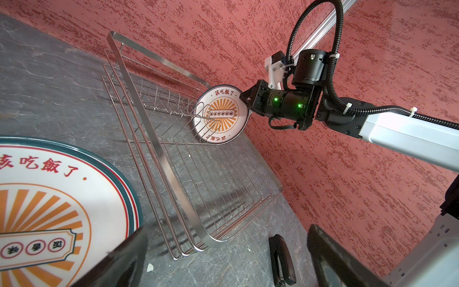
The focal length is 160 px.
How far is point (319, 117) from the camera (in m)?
0.291
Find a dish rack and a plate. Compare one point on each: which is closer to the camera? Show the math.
Dish rack: pixel (209, 187), depth: about 39.3 cm
Plate: pixel (220, 118), depth: about 48.8 cm
Compare the depths: 39.3 < 48.8
Closer to the camera: dish rack
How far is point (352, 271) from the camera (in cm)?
6.2
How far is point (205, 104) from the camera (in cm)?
50.8
